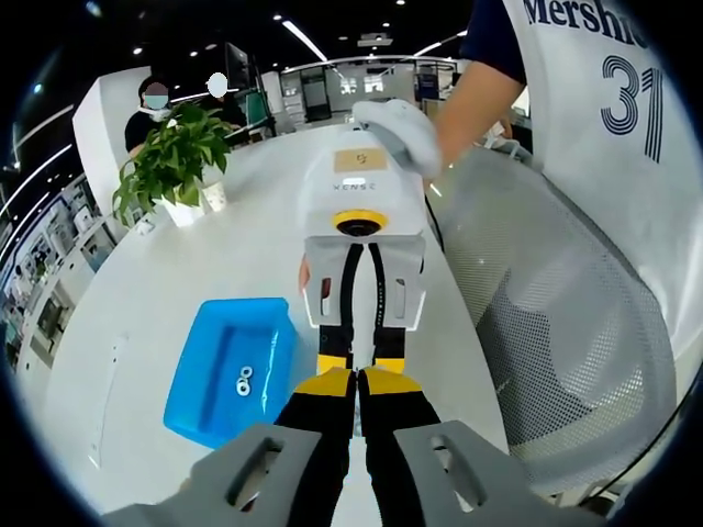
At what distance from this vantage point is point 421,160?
0.111 metres

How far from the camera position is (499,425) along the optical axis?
0.152 meters

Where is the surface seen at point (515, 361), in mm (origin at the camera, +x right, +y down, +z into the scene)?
(178, 106, 197)

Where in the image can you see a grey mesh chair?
[549,331]

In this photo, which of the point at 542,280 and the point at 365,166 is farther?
the point at 542,280

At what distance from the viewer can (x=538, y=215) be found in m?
0.209

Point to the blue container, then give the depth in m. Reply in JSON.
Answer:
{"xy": [221, 331], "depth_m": 0.263}

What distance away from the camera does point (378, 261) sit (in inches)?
6.34

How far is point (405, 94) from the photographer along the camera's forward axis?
4.177 meters

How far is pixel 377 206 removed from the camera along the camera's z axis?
10.6cm

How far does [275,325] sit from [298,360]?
0.172 feet

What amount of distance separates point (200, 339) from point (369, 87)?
5.754m

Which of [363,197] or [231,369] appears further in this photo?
[231,369]

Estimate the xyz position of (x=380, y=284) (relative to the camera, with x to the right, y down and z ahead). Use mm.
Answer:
(18, 13, 158)

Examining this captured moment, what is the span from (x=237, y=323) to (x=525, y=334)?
35.0 cm

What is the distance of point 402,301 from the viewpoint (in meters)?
0.154

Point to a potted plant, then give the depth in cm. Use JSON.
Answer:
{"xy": [177, 154], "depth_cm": 35.5}

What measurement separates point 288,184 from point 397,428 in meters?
0.672

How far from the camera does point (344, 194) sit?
103mm
